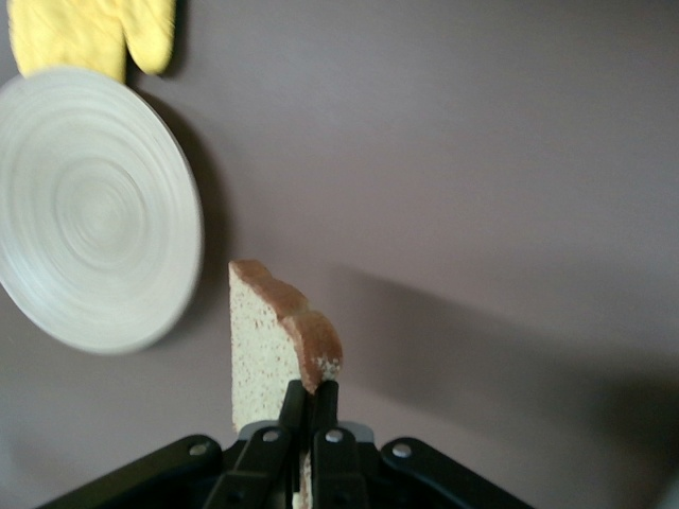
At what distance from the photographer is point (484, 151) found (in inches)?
13.47

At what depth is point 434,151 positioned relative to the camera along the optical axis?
0.353 meters

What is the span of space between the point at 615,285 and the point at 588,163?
10.3cm

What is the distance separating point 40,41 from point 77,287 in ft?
0.857

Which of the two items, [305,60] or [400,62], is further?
[305,60]

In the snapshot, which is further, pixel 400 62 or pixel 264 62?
pixel 264 62

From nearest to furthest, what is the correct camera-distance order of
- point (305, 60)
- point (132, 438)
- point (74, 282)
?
point (305, 60) → point (74, 282) → point (132, 438)

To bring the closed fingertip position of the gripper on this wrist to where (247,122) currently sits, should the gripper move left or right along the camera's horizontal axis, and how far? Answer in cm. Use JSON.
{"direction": "left", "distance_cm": 8.1}

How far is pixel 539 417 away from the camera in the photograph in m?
0.373

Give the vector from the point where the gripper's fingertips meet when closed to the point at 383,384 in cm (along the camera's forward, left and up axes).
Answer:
(24.6, -5.2, -6.8)

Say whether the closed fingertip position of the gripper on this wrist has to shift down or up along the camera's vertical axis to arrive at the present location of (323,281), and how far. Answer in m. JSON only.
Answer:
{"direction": "up", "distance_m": 0.035}

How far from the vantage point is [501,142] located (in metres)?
0.337

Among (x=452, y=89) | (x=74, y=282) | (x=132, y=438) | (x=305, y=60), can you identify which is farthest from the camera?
(x=132, y=438)

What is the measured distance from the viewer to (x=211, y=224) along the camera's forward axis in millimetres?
435

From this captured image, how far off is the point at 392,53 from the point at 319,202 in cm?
14.4

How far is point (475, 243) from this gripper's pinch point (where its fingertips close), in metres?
0.243

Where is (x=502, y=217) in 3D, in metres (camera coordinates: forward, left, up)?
(0.348, -0.136, 0.033)

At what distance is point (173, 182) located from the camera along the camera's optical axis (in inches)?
15.98

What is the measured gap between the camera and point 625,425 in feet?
1.163

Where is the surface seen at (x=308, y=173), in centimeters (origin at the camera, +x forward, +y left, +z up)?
(38.9, 3.2, 7.8)

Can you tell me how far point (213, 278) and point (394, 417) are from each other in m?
0.239

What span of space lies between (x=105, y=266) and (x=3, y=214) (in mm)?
152

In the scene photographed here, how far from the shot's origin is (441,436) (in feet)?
1.324

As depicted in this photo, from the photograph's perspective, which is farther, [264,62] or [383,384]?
[383,384]

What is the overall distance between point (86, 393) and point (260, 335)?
478 mm

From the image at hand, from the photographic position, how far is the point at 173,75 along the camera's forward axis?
1.352 ft

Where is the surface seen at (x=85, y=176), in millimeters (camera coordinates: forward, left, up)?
(443, 279, 87)
